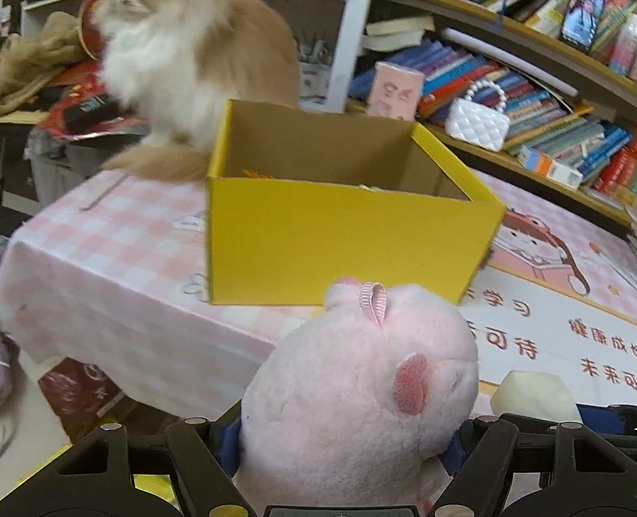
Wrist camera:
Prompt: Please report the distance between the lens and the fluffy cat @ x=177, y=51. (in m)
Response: Looks like 0.402 m.

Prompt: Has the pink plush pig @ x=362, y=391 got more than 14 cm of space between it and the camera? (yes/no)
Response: no

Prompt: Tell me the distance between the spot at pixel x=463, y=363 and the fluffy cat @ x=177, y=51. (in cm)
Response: They're about 46.9 cm apart.

